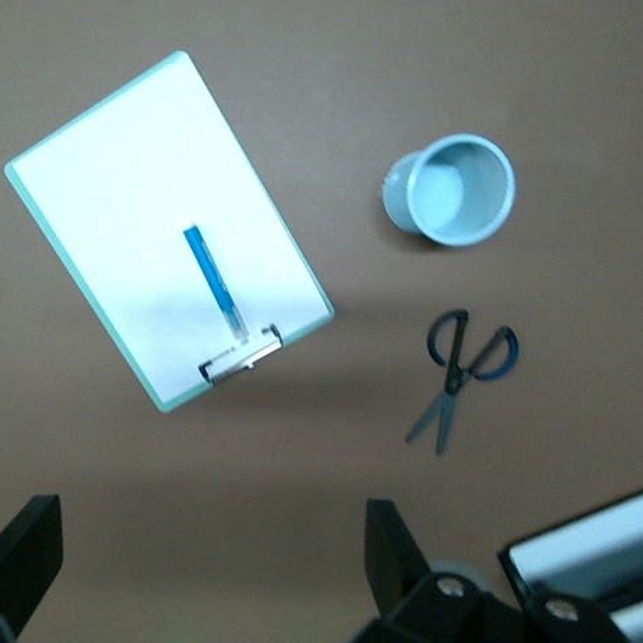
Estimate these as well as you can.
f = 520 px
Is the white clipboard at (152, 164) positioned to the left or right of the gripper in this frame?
It's left for the white clipboard at (152, 164).
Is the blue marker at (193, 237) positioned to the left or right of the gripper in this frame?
It's left for the blue marker at (193, 237).
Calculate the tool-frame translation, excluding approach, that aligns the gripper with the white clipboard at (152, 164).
Go 8.7 cm left and 17.9 cm up.
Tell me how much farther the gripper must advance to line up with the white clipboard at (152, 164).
Still 38.6 cm.
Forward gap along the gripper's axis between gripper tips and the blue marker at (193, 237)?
Around 37.6 cm forward.
